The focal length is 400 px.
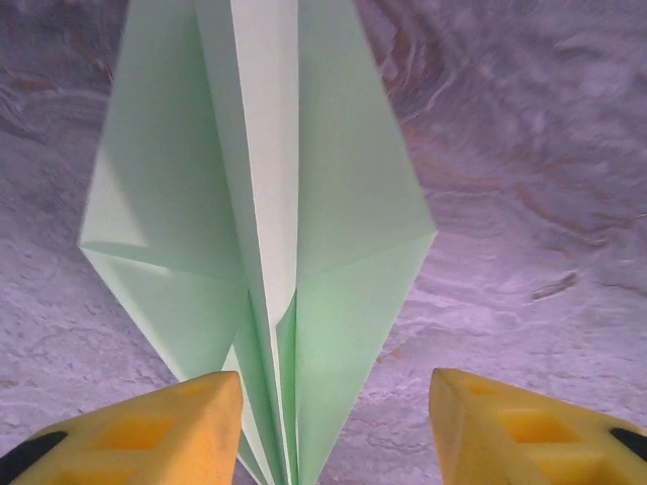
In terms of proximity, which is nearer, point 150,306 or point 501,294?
point 150,306

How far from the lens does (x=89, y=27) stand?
5.43 inches

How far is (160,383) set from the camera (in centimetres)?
15.3

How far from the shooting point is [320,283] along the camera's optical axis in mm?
141

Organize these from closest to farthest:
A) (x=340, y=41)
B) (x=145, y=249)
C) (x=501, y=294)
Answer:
1. (x=145, y=249)
2. (x=340, y=41)
3. (x=501, y=294)

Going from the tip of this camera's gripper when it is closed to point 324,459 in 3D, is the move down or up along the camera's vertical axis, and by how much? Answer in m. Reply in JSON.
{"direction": "down", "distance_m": 0.049}

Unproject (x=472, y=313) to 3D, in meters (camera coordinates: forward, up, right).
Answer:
(0.170, -0.030, 0.062)

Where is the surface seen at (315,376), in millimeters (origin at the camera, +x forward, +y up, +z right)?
(145, -49, -5)

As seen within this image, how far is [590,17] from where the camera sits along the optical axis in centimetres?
16.6

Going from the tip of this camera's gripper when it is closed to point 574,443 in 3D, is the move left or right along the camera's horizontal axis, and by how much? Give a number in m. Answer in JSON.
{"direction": "right", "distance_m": 0.036}

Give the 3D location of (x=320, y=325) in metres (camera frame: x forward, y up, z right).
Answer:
(0.142, -0.030, -0.003)

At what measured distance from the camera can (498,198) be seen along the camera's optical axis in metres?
0.17

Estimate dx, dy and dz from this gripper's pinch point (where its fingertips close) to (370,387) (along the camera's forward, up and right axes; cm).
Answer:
(7.4, -2.6, 1.6)

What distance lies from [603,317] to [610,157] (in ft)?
0.24

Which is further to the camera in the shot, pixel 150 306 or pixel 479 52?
pixel 479 52

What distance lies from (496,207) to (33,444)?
165mm

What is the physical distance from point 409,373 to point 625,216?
12.0cm

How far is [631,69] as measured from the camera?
6.73 inches

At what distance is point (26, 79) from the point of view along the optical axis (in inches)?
5.37

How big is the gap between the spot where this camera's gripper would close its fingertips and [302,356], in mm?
52

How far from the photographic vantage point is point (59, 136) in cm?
14.0

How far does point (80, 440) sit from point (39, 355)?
10.8cm

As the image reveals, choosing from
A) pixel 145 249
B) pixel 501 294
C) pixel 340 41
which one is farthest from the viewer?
pixel 501 294

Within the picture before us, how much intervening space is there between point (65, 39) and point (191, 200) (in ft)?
0.24

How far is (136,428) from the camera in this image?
0.07m

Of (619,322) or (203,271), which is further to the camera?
(619,322)
